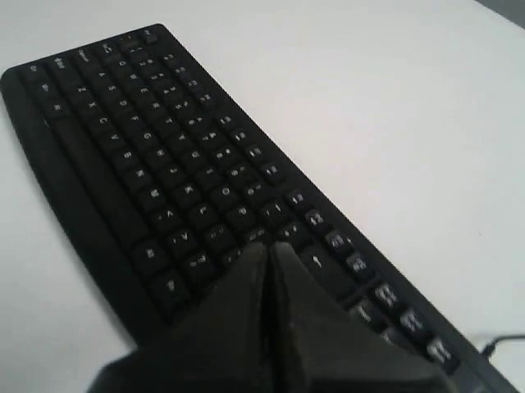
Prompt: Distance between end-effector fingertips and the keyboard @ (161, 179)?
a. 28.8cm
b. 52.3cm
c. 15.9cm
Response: c

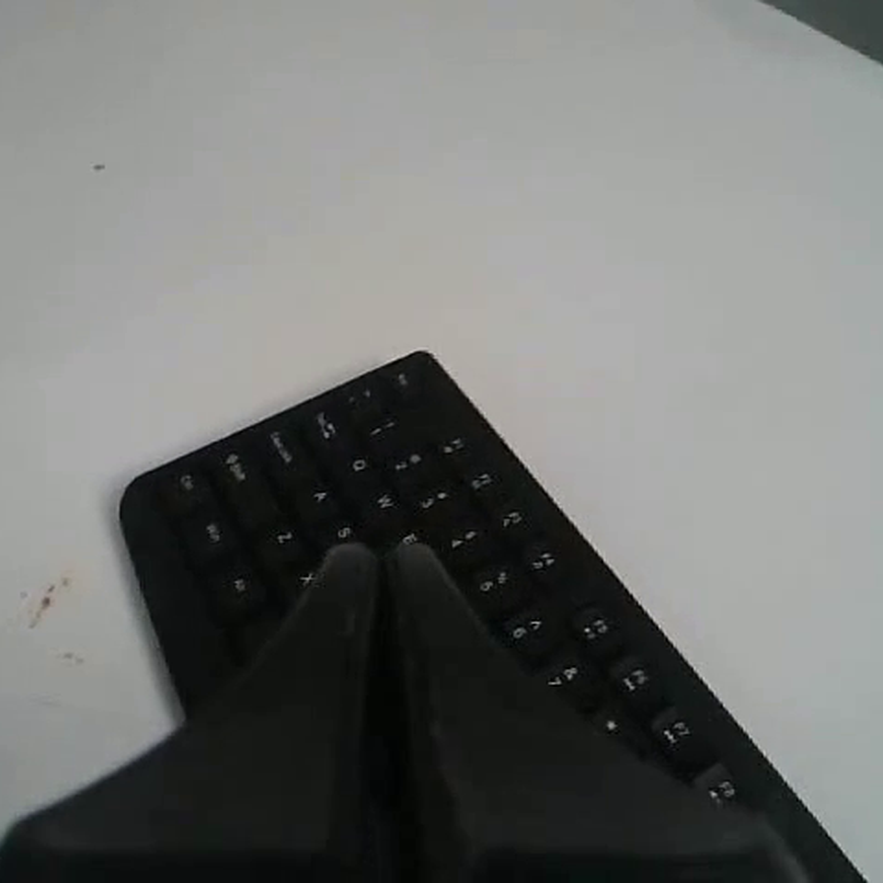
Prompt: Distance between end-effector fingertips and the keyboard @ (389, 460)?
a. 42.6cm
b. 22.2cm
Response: b

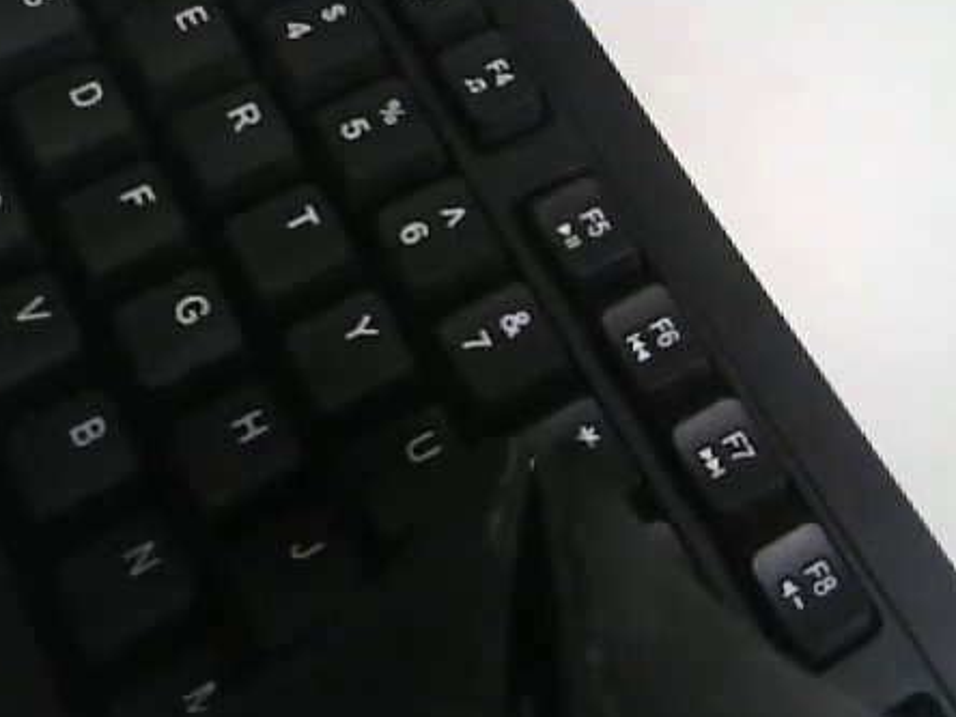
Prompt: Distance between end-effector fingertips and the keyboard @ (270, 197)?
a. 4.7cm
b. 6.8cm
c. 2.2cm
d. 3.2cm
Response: b

